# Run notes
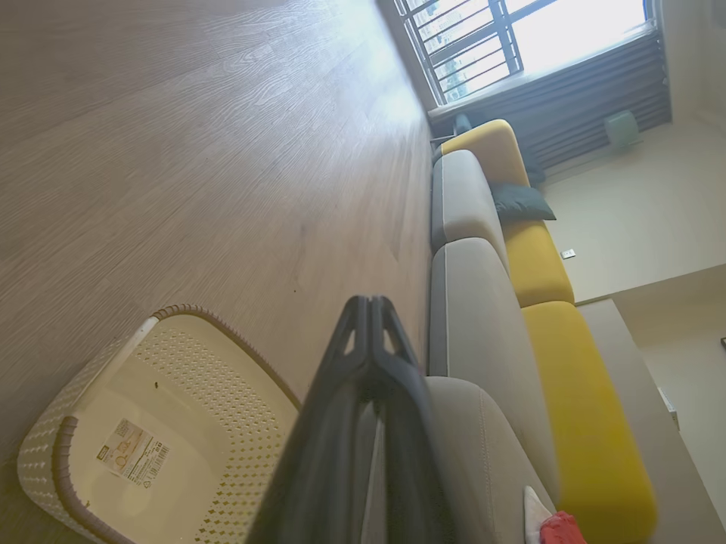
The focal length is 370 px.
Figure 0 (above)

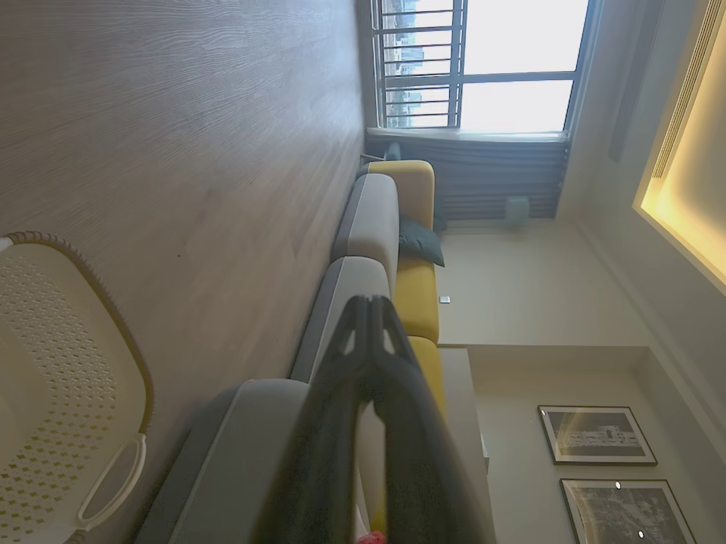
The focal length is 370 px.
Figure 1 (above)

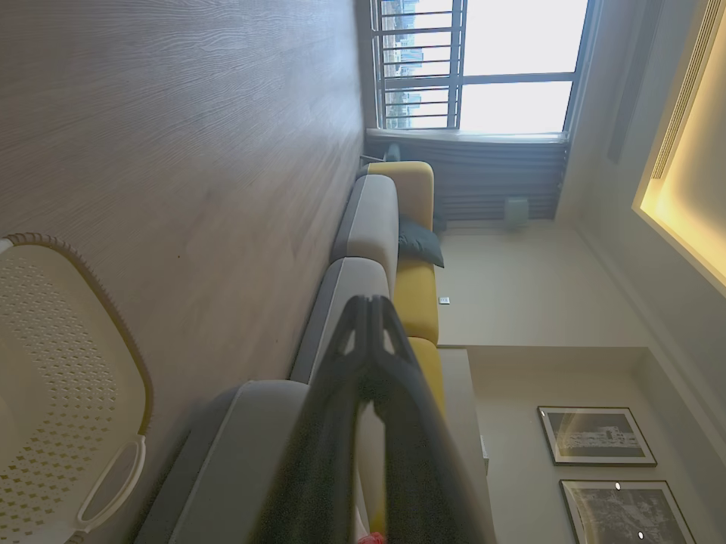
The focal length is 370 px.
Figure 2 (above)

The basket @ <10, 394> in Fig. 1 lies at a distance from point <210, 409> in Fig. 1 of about 0.4 m.
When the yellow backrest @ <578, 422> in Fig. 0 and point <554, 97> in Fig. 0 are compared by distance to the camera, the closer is the yellow backrest @ <578, 422> in Fig. 0.
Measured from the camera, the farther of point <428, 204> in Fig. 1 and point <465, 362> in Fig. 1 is point <428, 204> in Fig. 1.
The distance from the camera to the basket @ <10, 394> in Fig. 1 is 0.5 m.
